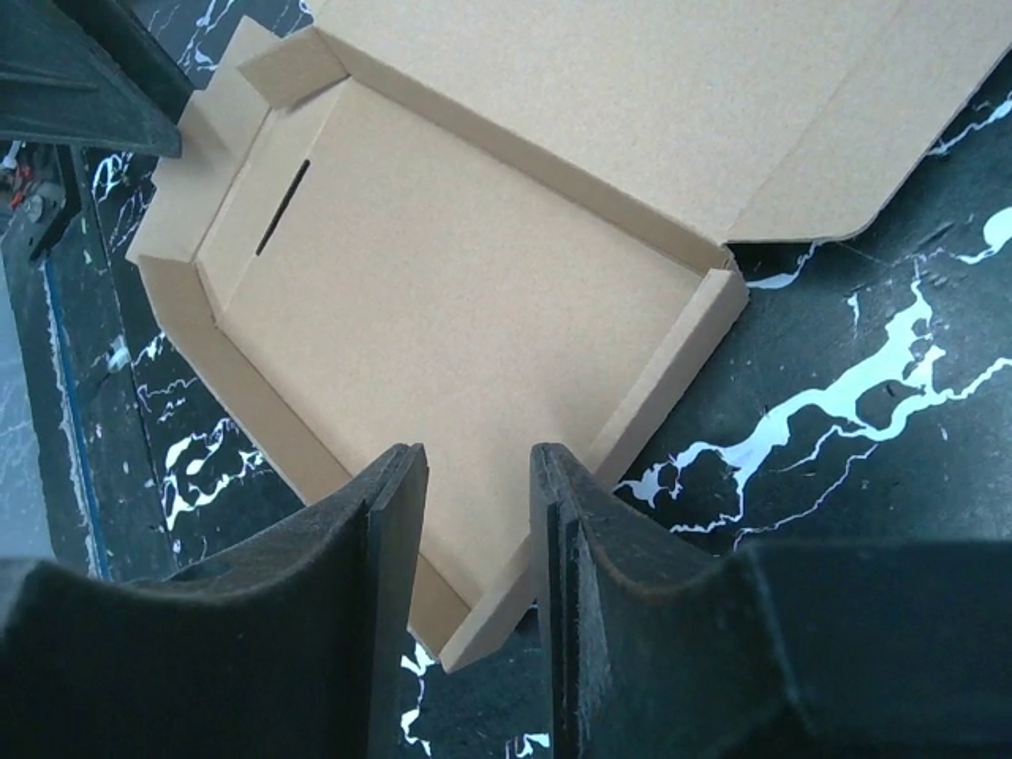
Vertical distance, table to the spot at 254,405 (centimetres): 1.7
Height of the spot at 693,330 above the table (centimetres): 2.0
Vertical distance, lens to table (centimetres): 17.9
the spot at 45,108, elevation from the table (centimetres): 8.2
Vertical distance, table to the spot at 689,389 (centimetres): 0.0
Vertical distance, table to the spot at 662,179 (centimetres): 1.6
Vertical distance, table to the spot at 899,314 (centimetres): 0.0
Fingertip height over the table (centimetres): 5.7
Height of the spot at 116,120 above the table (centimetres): 6.2
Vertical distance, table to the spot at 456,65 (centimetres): 2.6
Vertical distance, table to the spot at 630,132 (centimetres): 1.6
